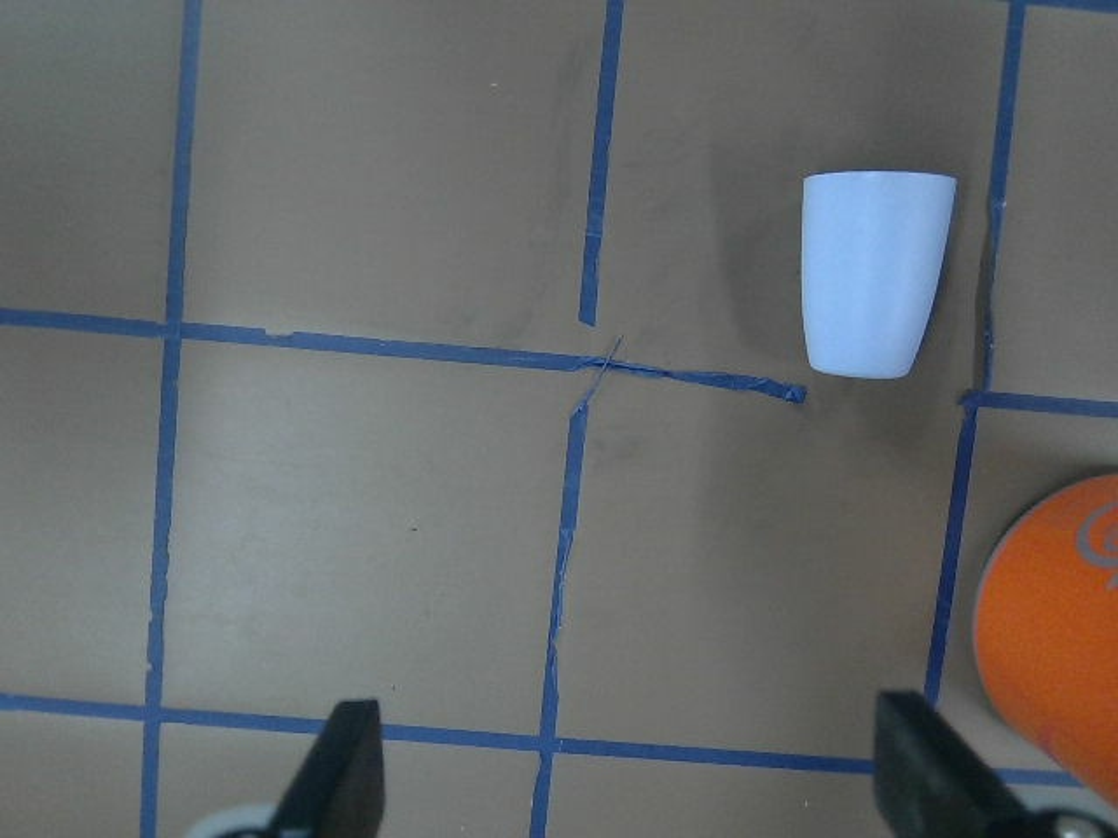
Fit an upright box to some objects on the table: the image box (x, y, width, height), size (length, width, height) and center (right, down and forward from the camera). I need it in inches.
white cup: [802, 171, 154, 208]; [4.1, 2.7, 2.9]; [6.5, -3.0, 17.6] in

